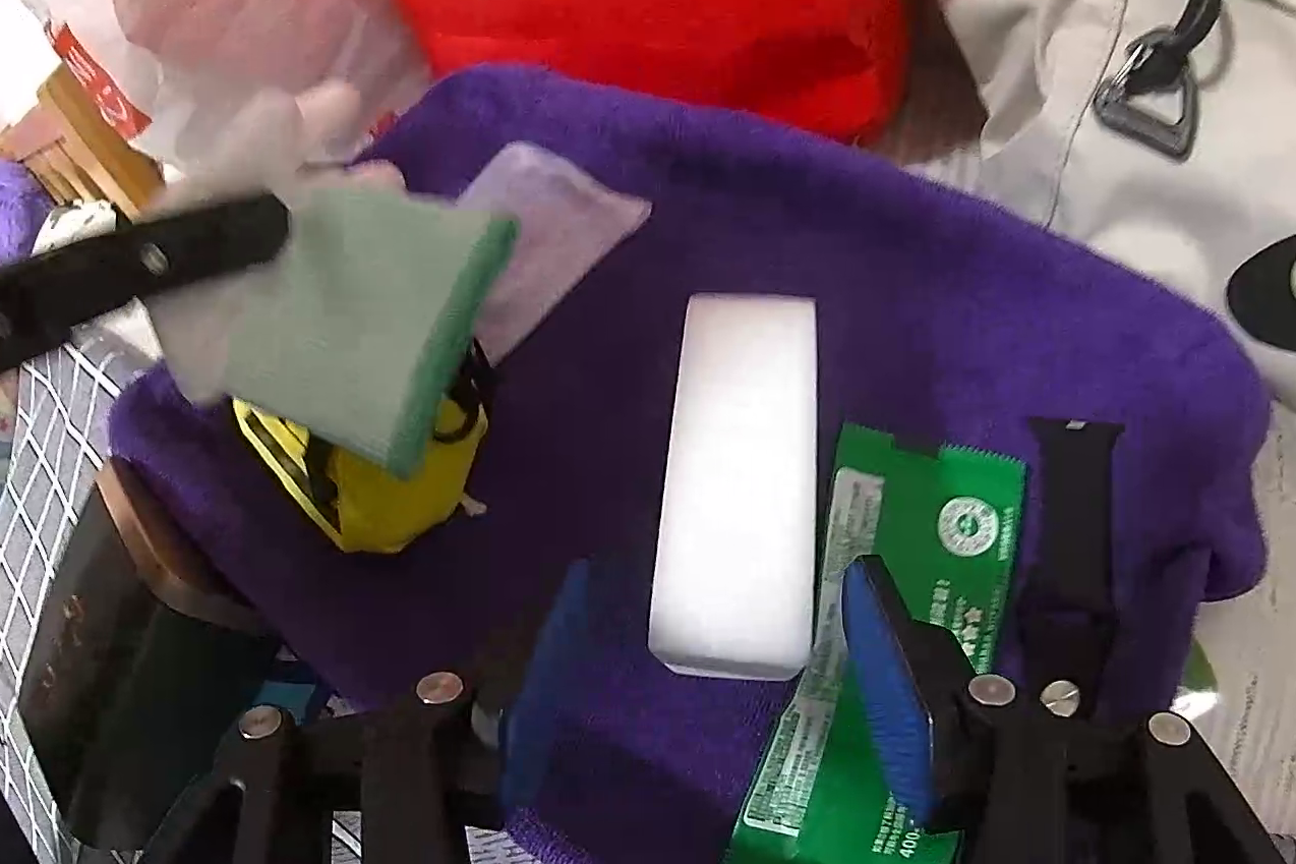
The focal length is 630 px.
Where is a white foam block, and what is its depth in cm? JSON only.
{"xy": [739, 490], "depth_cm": 11.9}
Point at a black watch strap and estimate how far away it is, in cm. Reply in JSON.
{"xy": [1071, 521], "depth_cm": 15.5}
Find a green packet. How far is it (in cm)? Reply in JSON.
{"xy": [940, 479], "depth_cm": 16.5}
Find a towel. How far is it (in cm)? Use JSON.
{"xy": [906, 286], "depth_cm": 19.3}
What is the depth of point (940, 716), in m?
0.07
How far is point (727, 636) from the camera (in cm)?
10.6
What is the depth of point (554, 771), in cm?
13.7
